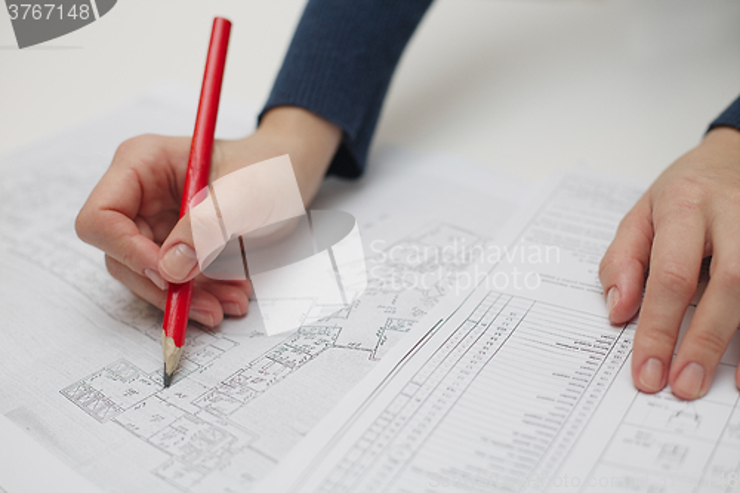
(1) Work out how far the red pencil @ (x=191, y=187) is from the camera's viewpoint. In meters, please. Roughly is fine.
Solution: 0.35 meters.
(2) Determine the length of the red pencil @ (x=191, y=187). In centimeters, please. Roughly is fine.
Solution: 16 centimeters.
